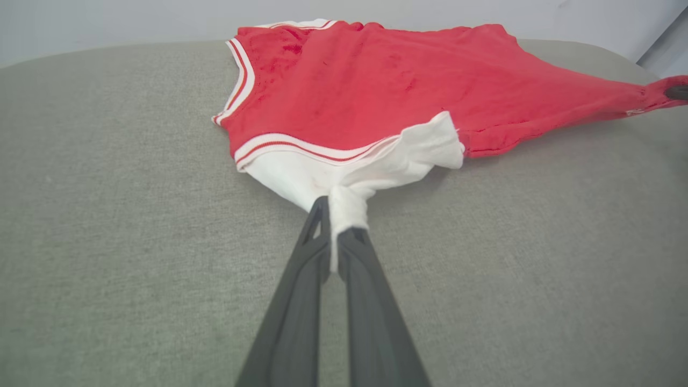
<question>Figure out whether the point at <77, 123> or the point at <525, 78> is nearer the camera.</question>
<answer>The point at <77, 123></answer>
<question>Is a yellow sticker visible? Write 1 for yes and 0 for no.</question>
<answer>0</answer>
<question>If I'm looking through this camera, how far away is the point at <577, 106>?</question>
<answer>Approximately 0.283 meters</answer>
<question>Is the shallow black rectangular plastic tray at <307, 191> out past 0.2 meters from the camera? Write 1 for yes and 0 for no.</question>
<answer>I can't spot any shallow black rectangular plastic tray.</answer>
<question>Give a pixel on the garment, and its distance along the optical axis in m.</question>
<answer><387, 80>, 0.288 meters</answer>
